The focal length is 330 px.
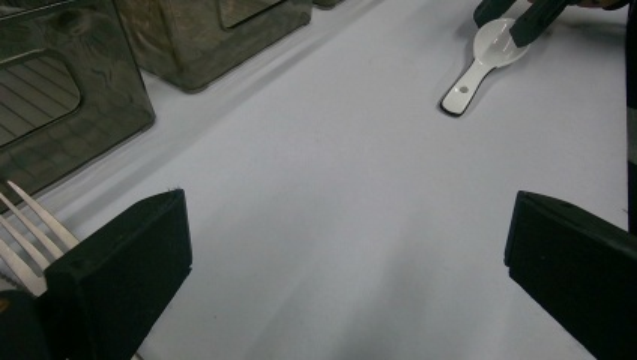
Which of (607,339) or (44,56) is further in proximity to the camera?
(44,56)

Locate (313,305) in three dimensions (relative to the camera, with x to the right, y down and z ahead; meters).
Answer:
(-0.002, 0.054, 0.140)

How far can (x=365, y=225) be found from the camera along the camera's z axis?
6.61 inches

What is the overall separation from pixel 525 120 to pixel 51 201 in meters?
0.30

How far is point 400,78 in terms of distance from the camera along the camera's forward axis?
10.05 inches

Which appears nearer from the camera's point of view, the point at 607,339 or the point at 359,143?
the point at 607,339

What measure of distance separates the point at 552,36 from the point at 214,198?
1.175 ft

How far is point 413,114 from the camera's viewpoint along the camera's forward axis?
0.23 meters

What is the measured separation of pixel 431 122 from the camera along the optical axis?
0.737ft

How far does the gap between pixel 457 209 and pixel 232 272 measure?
0.401 feet

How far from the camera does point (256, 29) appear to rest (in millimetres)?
242

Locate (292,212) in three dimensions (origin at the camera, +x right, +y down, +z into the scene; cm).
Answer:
(-1.4, 1.7, 17.0)

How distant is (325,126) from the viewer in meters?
0.21

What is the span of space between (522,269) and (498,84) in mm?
228

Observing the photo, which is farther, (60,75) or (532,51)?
(532,51)

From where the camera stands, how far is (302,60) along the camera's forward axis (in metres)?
0.26

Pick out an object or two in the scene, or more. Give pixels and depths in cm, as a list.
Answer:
- metal fork [36,236]: 15.0 cm

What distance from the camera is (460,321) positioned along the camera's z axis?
140 millimetres
